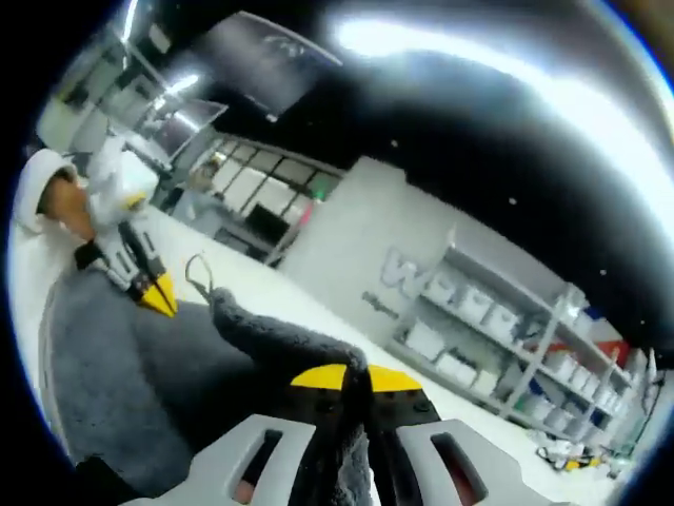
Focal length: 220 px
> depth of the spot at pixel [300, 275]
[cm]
288.1 centimetres from the camera.
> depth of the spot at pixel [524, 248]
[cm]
240.8 centimetres from the camera.
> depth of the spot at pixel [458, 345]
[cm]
230.4 centimetres from the camera.
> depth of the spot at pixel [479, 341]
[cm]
224.0 centimetres from the camera.
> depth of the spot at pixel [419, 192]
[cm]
292.9 centimetres from the camera.
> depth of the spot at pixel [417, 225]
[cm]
282.2 centimetres from the camera.
